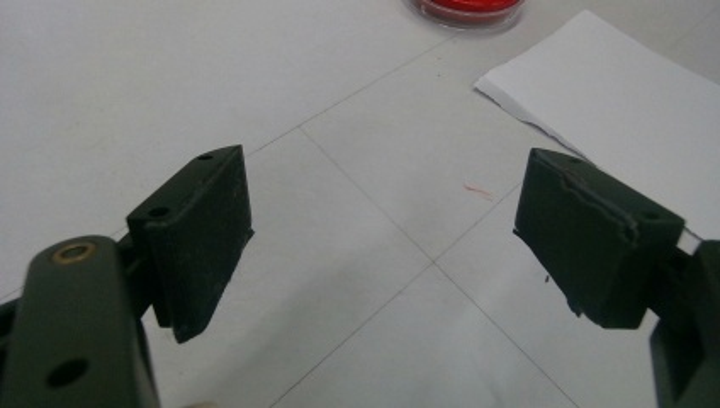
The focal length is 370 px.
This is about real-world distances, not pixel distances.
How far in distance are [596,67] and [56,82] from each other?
0.29m

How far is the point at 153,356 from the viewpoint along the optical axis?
126mm

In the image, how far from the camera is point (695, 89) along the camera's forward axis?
20.7 cm

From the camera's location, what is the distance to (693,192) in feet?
0.56

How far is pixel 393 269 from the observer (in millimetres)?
147

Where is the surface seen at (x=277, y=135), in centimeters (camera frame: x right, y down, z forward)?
(-4.0, -3.3, 17.8)

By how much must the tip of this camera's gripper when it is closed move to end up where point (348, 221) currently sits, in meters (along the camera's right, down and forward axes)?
(-0.009, 0.012, 0.049)

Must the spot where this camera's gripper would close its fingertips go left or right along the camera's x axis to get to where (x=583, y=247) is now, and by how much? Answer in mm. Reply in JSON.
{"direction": "right", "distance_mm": 44}

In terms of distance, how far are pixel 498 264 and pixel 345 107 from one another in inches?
4.14

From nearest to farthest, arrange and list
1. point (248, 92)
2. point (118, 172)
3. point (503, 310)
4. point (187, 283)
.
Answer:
point (187, 283)
point (503, 310)
point (118, 172)
point (248, 92)

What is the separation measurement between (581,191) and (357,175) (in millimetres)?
102

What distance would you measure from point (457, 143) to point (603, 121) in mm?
81

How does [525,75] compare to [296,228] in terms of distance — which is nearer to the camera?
[296,228]

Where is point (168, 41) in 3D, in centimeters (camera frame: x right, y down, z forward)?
(-10.9, -9.2, 20.8)

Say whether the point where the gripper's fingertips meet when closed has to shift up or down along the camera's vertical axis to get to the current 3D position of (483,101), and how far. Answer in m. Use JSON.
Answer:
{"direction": "up", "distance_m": 0.050}

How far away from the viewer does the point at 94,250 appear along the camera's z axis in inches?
2.66

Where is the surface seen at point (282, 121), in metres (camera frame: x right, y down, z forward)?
(-0.038, -0.041, 0.182)

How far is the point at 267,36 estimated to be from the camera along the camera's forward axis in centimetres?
21.4

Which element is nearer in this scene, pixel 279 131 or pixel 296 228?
pixel 296 228

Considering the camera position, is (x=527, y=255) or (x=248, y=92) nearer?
(x=527, y=255)

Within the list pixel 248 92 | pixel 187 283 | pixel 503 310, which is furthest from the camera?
pixel 248 92

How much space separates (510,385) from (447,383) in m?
0.02

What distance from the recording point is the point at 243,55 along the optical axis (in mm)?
205

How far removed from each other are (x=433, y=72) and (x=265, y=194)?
0.12m

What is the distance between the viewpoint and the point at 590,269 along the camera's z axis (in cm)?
7.8

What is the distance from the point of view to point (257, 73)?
0.20 metres

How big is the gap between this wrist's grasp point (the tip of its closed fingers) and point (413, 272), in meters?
0.05
